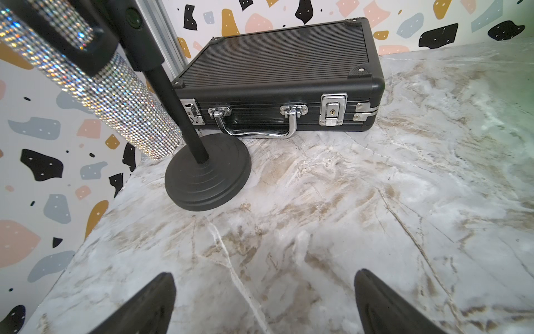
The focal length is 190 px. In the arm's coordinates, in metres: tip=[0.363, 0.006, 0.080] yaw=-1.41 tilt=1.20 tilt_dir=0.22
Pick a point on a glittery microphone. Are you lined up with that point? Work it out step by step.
Glittery microphone: pixel (115, 99)
Where the gripper would land if lowered straight down: (278, 303)
Gap right in the image ≈ -0.087 m
Gap up in the image ≈ 0.088 m
Image right, in the arm's axes = (cos(yaw), sin(yaw)) = (cos(-1.41), sin(-1.41)) = (0.160, -0.987)
Image up, in the arm's axes = (-sin(yaw), cos(yaw)) = (0.987, 0.160)
Move = gap right × image right + gap up × image up = -0.087 × (0.160, -0.987) + 0.088 × (0.987, 0.160) = (0.073, 0.100) m
Goal = tip + move = (0.363, 0.006) + (0.073, 0.100) = (0.436, 0.106) m
Distance to move = √(0.073² + 0.100²) = 0.124 m
Lined up (within 0.02 m)? 0.124 ≥ 0.02, so no
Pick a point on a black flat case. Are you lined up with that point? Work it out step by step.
Black flat case: pixel (278, 66)
Where the gripper would land if lowered straight down: (278, 303)
Gap right in the image ≈ 0.020 m
Gap up in the image ≈ 0.248 m
Image right, in the arm's axes = (cos(yaw), sin(yaw)) = (cos(-1.41), sin(-1.41)) = (0.160, -0.987)
Image up, in the arm's axes = (-sin(yaw), cos(yaw)) = (0.987, 0.160)
Move = gap right × image right + gap up × image up = 0.020 × (0.160, -0.987) + 0.248 × (0.987, 0.160) = (0.248, 0.020) m
Goal = tip + move = (0.363, 0.006) + (0.248, 0.020) = (0.611, 0.026) m
Distance to move = √(0.248² + 0.020²) = 0.249 m
Lined up (within 0.02 m)? 0.249 ≥ 0.02, so no
